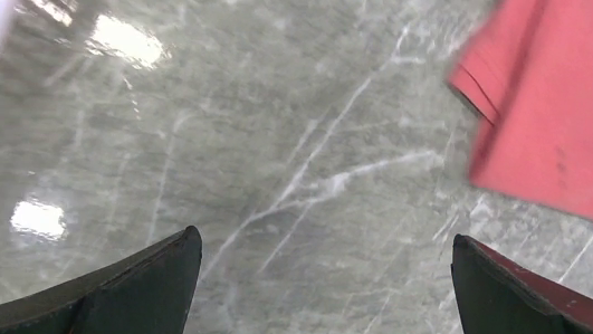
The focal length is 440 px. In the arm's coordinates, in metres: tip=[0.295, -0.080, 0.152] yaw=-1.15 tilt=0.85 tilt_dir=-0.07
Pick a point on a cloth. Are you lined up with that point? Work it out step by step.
Cloth: pixel (581, 73)
Going straight down, the gripper lands at: (228, 186)
Offset right in the picture ≈ 0.303 m
Offset up in the picture ≈ 0.086 m
Picture right, in the arm's axes = (cos(yaw), sin(yaw)) = (cos(-1.15), sin(-1.15)) = (0.408, -0.913)
Picture up, in the arm's axes = (-sin(yaw), cos(yaw)) = (0.913, 0.408)
Move = offset right · picture right + offset up · picture up = 0.303 · (0.408, -0.913) + 0.086 · (0.913, 0.408) = (0.202, -0.242) m
Target = tip + move = (0.295, -0.080) + (0.202, -0.242) = (0.497, -0.322) m
Length of the move = √(0.202² + (-0.242)²) = 0.315 m
Lined up (within 0.02 m)? 0.315 ≥ 0.02, so no
